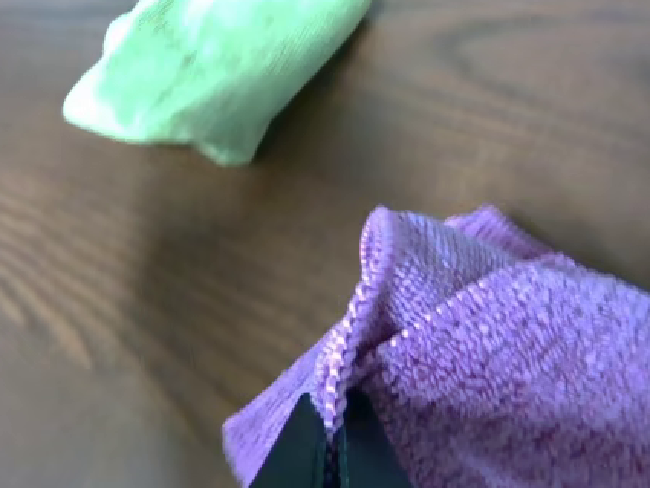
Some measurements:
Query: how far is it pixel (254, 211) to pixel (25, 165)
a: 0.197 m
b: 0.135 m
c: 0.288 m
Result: a
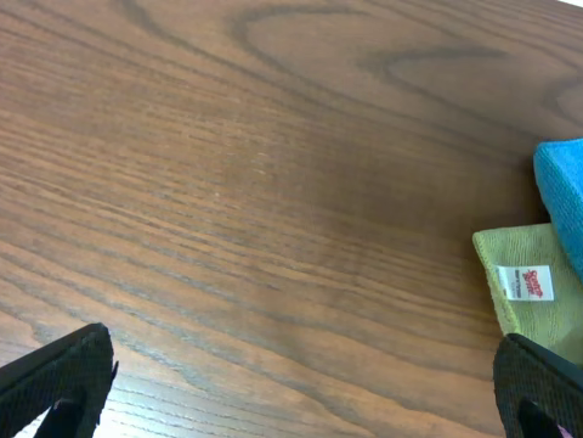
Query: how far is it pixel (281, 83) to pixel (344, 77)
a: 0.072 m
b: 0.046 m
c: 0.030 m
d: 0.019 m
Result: b
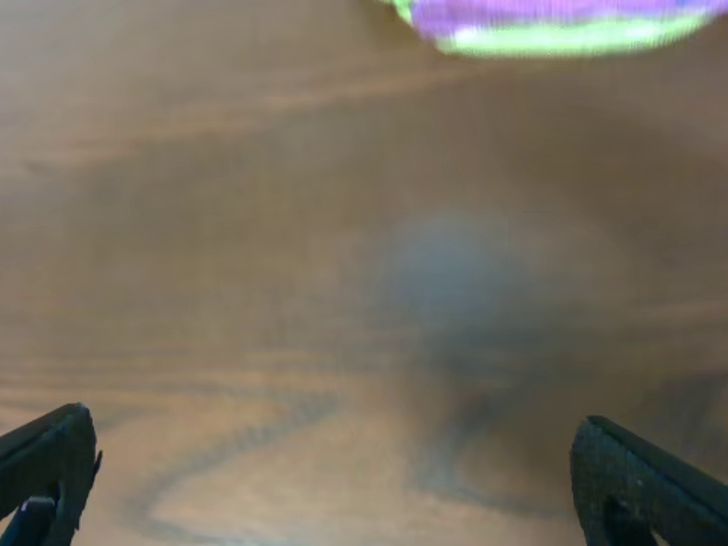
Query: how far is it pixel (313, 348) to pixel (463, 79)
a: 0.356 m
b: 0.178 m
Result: b
